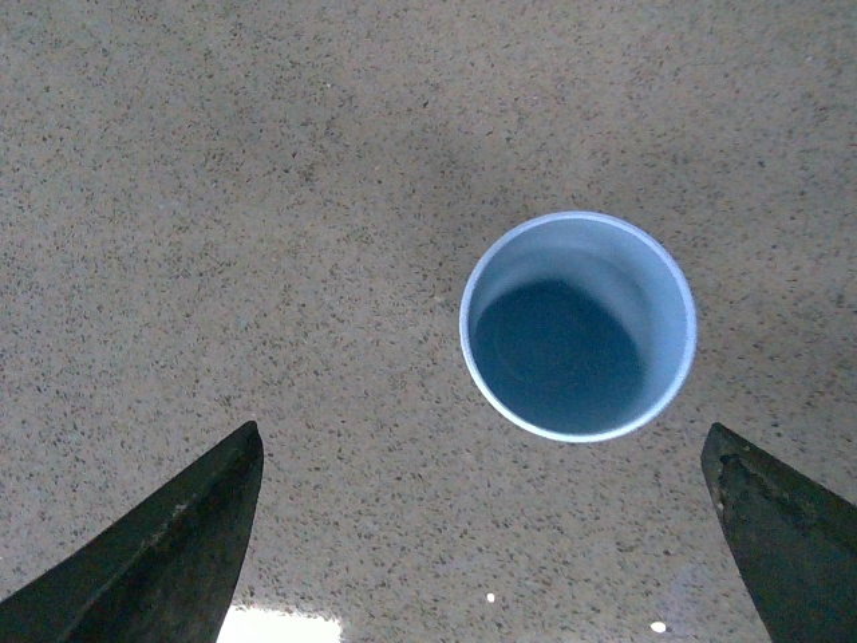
Measured from the fingertips, the cup at <579, 318> is 0.191 m away.
